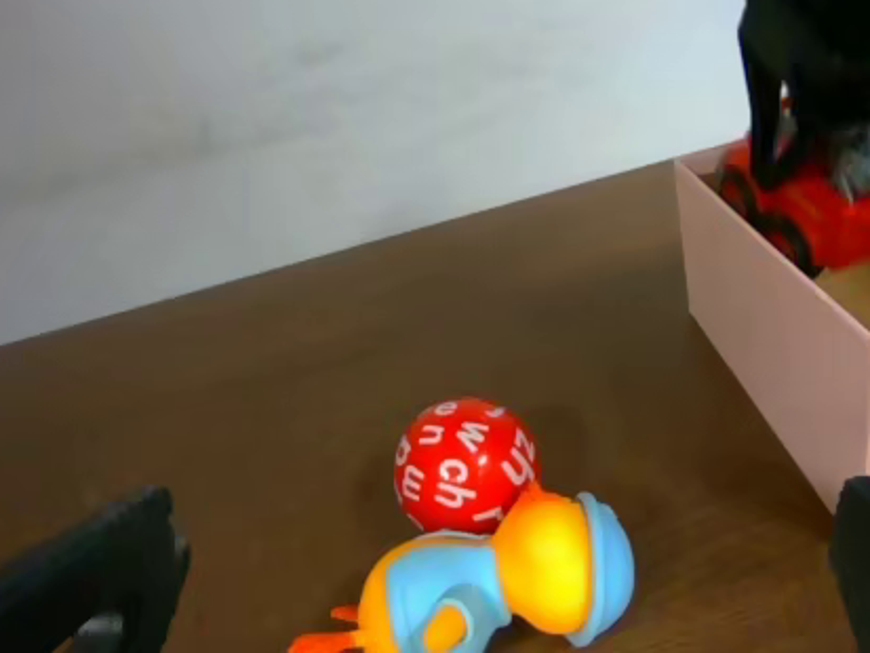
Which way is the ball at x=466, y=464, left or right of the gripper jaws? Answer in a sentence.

The lateral correction needed for the ball at x=466, y=464 is to the left.

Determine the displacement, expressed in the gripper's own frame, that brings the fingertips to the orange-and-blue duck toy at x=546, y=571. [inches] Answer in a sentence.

Measured from the fingertips in the gripper's frame, the orange-and-blue duck toy at x=546, y=571 lies 0.5 inches right, 5.2 inches down and 4.0 inches forward.

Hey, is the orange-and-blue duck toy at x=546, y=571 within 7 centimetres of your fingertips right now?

no

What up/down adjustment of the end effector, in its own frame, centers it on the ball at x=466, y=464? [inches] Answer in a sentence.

The gripper's vertical error to the ball at x=466, y=464, expressed in its own frame, is 4.9 inches down.

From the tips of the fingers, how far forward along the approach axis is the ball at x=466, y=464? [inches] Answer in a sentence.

The approach-axis offset between the TCP and the ball at x=466, y=464 is 6.0 inches.

